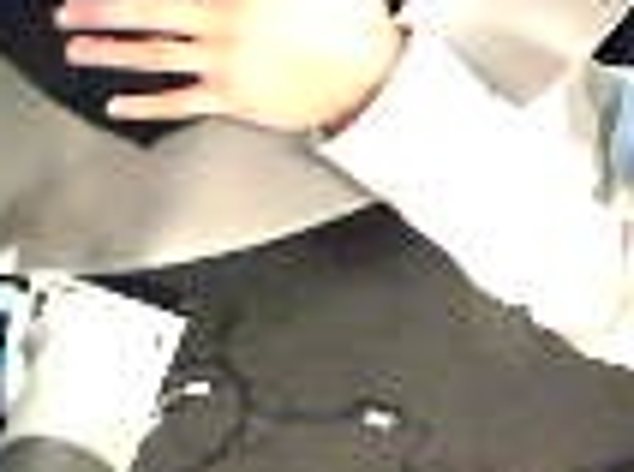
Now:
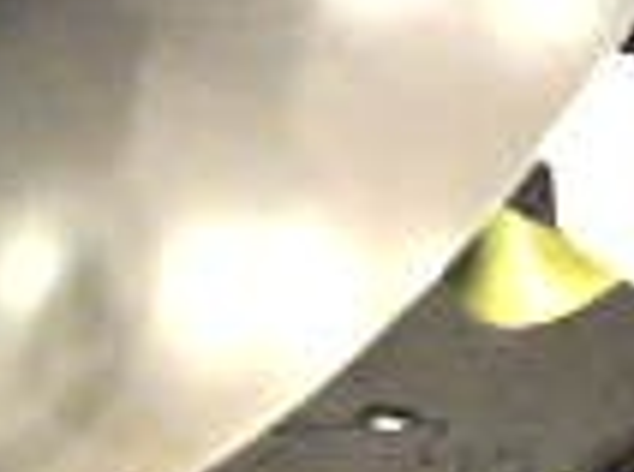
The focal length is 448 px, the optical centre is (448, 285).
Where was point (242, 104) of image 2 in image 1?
out of view
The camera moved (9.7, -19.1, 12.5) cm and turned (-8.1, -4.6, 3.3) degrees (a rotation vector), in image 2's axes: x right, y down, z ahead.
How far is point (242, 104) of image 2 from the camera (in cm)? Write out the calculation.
Match in image 1: out of view, so can't triangulate
Estimated depth ≈ 11.0 cm
